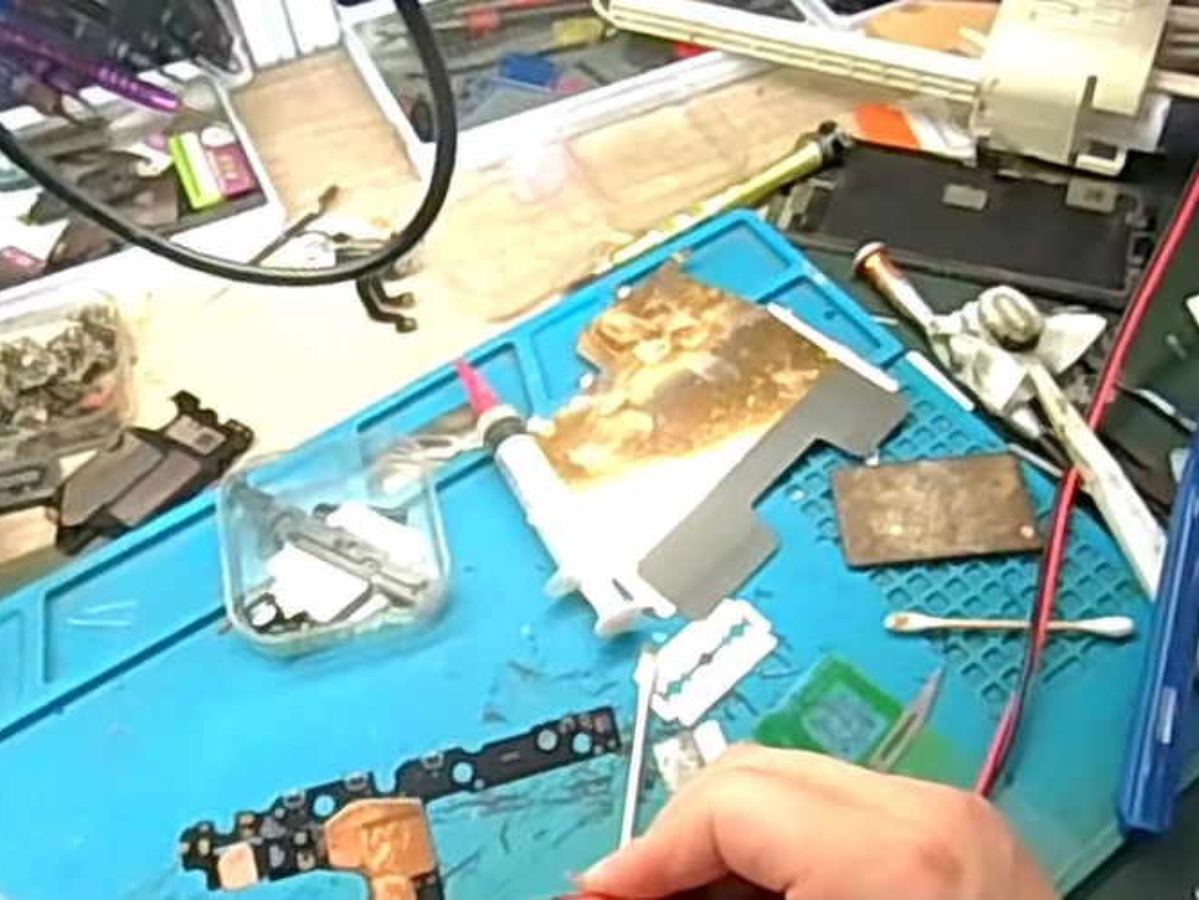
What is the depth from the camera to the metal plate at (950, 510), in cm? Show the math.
Edge pixels: (836, 521), (1031, 500)
Actual size across the line of sight ≈ 6.2 cm
Apparent size = √((1031 − 836)² + (521 − 500)²) = 196 px
Focal length ≈ 1280 px
Depth = focal length × actual size / apparent size = 1280 × 6.2 / 196 = 40.5 cm
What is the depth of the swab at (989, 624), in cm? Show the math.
Edge pixels: (884, 621), (1136, 628)
Actual size across the line of sight ≈ 7.4 cm
Apparent size = √((1136 − 884)² + (628 − 621)²) = 252 px
Depth = focal length × actual size / apparent size = 1280 × 7.4 / 252 = 37.6 cm
